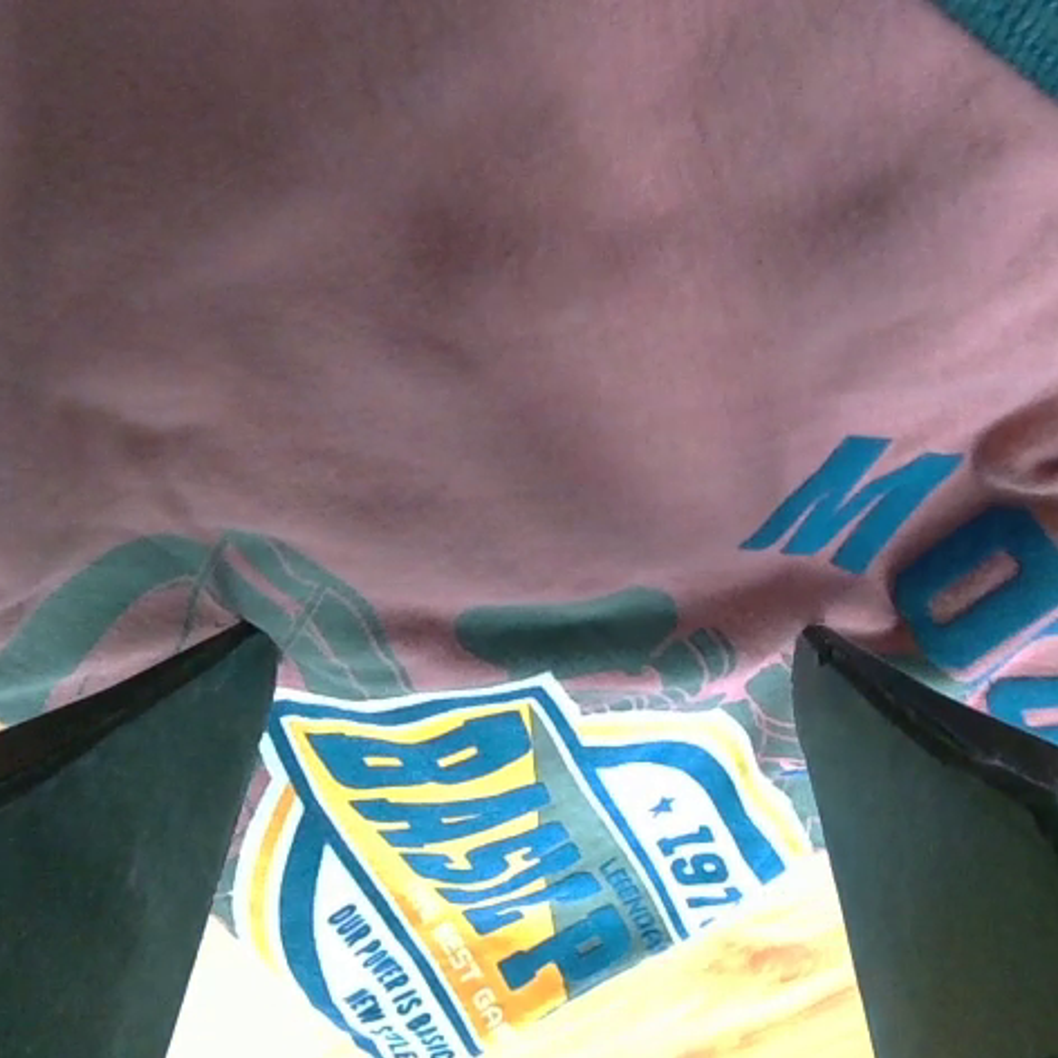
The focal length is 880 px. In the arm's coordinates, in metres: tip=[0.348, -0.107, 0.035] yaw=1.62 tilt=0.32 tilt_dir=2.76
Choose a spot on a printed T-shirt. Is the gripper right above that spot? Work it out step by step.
Printed T-shirt: at (530, 337)
Going straight down, the gripper lands at: (523, 607)
Gap right in the image ≈ 0.002 m
Gap up in the image ≈ 0.050 m
Image right, in the arm's axes = (cos(yaw), sin(yaw)) = (cos(1.62), sin(1.62)) = (-0.049, 0.999)
Image up, in the arm's axes = (-sin(yaw), cos(yaw)) = (-0.999, -0.049)
Move = gap right × image right + gap up × image up = 0.002 × (-0.049, 0.999) + 0.050 × (-0.999, -0.049) = (-0.050, 0.000) m
Target = tip + move = (0.348, -0.107) + (-0.050, 0.000) = (0.298, -0.107) m
Length of the move = √((-0.050)² + 0.000²) = 0.050 m
Lined up (within 0.02 m)? 0.050 ≥ 0.02, so no
